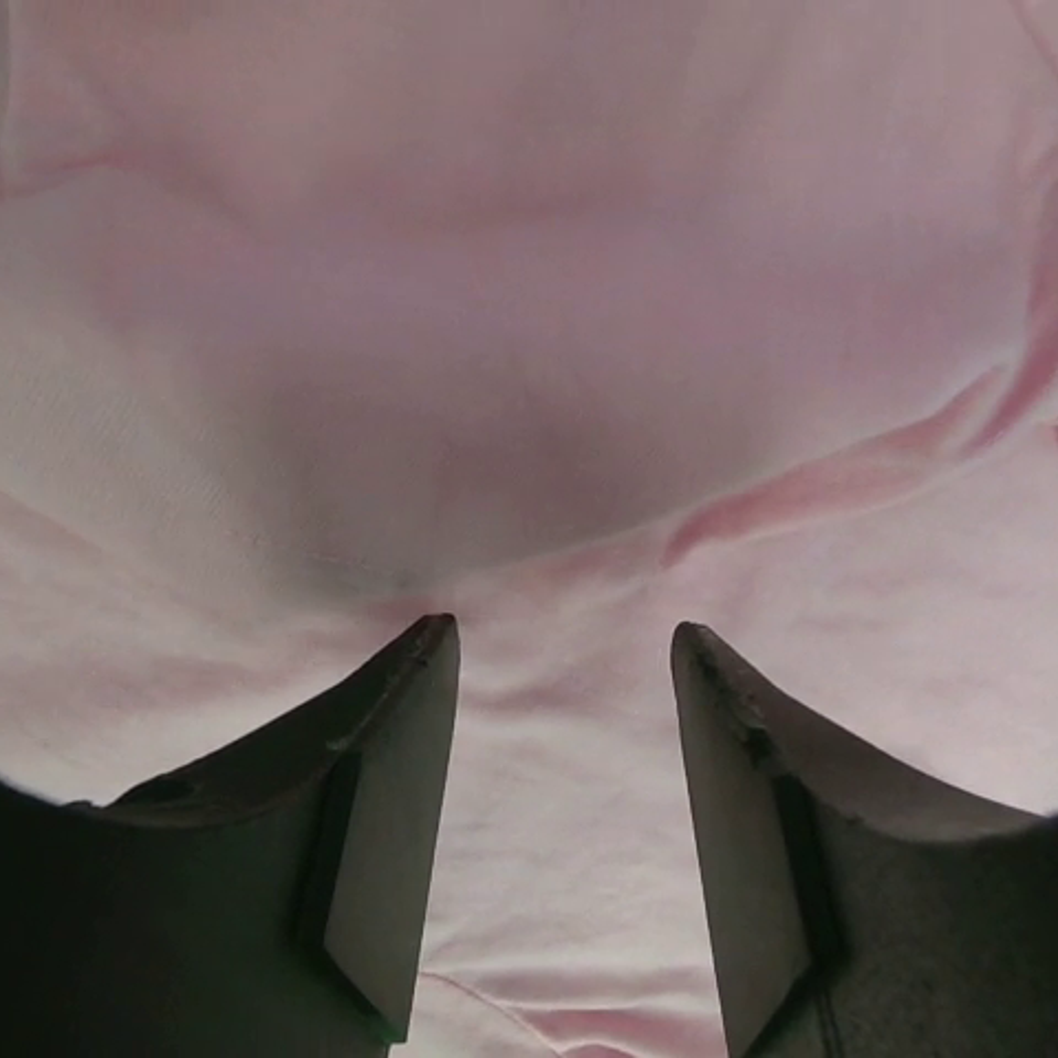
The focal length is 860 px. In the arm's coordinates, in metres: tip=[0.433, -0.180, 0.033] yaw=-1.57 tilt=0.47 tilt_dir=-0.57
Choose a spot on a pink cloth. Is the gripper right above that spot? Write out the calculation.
Pink cloth: pixel (829, 331)
Spot straight below the gripper: (542, 596)
Gap right in the image ≈ 0.051 m
Gap up in the image ≈ 0.049 m
Image right, in the arm's axes = (cos(yaw), sin(yaw)) = (cos(-1.57), sin(-1.57)) = (0.001, -1.000)
Image up, in the arm's axes = (-sin(yaw), cos(yaw)) = (1.000, 0.001)
Move = gap right × image right + gap up × image up = 0.051 × (0.001, -1.000) + 0.049 × (1.000, 0.001) = (0.049, -0.051) m
Target = tip + move = (0.433, -0.180) + (0.049, -0.051) = (0.482, -0.231) m
Length of the move = √(0.049² + (-0.051)²) = 0.071 m
Lined up (within 0.02 m)? 0.071 ≥ 0.02, so no
